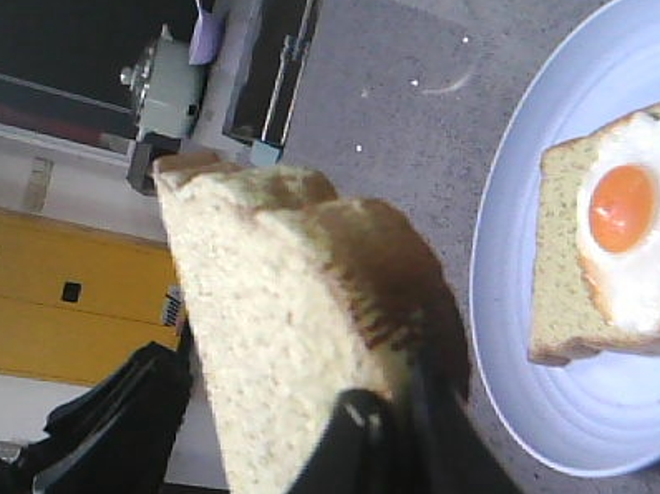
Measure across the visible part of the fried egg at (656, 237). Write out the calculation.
True size ≈ 9.1 cm
Edges: (656, 120), (656, 335)
Apparent size = 335 - 120 = 215 px
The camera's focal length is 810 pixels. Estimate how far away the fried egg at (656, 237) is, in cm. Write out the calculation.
Depth = focal length × true size / apparent size = 810 × 9.1 / 215 = 34.3 cm
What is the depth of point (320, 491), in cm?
8.4
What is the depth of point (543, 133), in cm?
45.0
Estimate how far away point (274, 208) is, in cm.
13.7
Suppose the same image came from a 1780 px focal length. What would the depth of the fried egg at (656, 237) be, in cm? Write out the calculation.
Depth = focal length × true size / apparent size = 1780 × 9.1 / 215 = 75.3 cm
